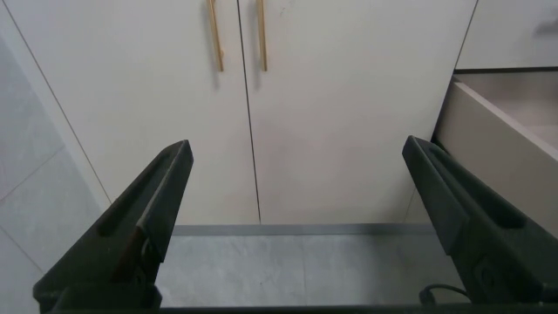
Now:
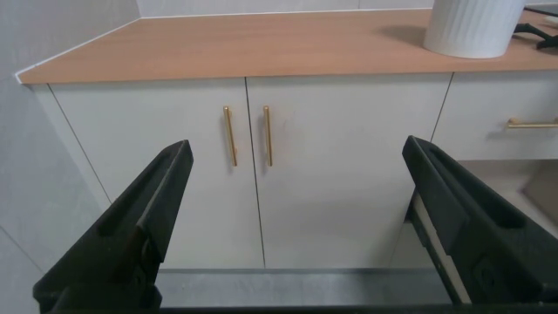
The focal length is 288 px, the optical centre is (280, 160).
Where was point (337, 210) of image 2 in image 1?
[345, 143]
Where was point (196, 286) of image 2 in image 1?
[182, 249]
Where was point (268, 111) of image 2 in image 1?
out of view
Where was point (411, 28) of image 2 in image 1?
out of view
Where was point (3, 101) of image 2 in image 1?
out of view
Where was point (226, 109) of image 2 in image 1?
out of view
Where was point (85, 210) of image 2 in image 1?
[42, 136]
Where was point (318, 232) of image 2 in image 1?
[322, 175]
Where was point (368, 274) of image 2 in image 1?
[378, 235]
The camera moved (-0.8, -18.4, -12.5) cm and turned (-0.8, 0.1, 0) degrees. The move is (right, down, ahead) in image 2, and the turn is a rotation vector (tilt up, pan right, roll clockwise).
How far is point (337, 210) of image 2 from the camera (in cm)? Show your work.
In image 1: (345, 143)
Lens distortion: small
Without the rotation = (345, 143) rotated by (0.8, -0.1, 0) degrees = (345, 139)
Disparity in y = 139 - 210 = -71 px
Pixels from centre = 139 - 160 = -21 px
Depth = (focal length * move down - pixels from centre * move ahead) / disparity = (288 * (-18.4) - (-21) * (-12.5)) / (-71) = (-5299.2 - 262.5) / (-71) = -5561.7 / (-71) = 78.3 cm
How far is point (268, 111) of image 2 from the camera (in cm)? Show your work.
In image 1: out of view, so can't triangulate
Estimated depth ≈ 57.5 cm
